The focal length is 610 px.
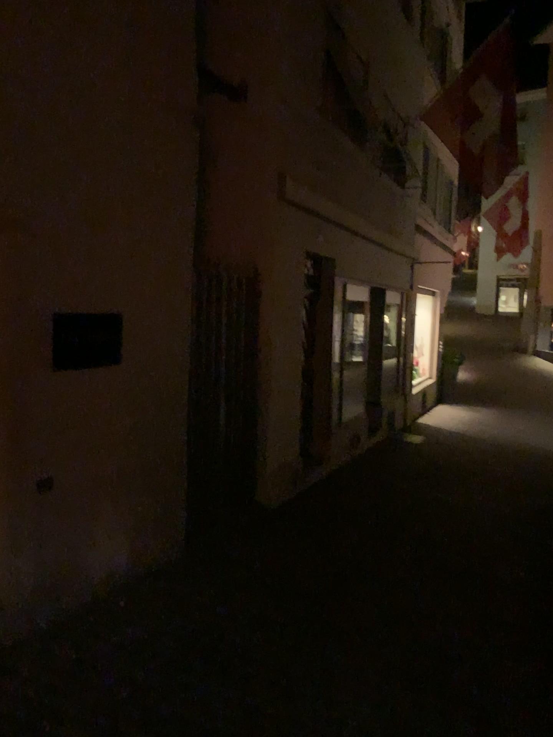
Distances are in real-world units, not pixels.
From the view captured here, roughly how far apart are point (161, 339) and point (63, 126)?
1424 millimetres

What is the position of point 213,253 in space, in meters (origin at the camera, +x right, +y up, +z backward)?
(-0.47, 0.80, -4.59)

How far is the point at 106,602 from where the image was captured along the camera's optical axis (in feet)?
11.4

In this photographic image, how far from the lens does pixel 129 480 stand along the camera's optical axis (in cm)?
383

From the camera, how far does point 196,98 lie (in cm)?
402

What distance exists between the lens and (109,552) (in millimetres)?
3713

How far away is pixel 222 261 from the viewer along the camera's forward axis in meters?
4.72

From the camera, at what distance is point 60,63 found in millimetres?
3008

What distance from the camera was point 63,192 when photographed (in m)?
3.12

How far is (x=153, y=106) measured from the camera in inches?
146

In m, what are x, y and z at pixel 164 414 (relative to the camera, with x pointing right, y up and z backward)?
(-0.74, -0.36, -4.09)

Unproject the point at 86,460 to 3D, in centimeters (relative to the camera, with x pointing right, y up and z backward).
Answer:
(-107, -57, -348)

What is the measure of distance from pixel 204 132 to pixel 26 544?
9.29 feet

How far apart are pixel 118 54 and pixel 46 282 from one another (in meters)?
1.36

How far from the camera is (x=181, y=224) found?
13.3 feet
